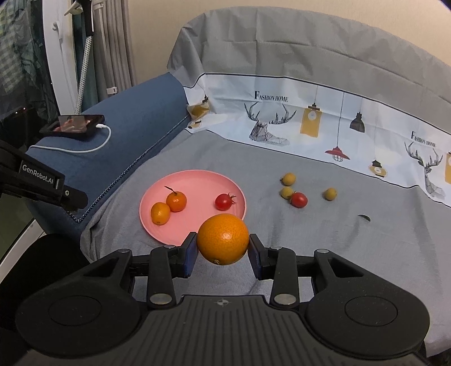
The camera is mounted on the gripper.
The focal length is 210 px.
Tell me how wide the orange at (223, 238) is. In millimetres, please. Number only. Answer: 32
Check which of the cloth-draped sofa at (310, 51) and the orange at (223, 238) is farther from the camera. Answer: cloth-draped sofa
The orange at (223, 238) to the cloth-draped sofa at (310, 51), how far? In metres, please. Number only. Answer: 0.677
